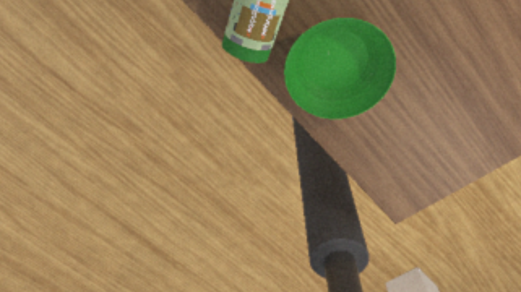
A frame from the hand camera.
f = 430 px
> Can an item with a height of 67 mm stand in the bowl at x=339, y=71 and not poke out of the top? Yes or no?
no
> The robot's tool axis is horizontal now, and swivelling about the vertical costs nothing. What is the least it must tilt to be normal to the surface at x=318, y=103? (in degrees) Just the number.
37
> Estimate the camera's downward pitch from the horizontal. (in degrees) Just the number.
55
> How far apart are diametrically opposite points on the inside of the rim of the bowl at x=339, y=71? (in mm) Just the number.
121
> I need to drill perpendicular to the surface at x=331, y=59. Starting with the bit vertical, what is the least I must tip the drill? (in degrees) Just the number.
0
